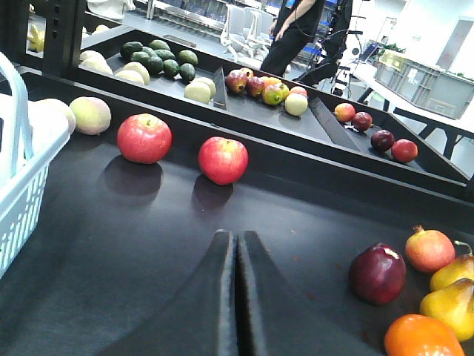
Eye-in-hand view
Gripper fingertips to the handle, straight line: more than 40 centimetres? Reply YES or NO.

NO

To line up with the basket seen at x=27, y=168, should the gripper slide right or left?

left

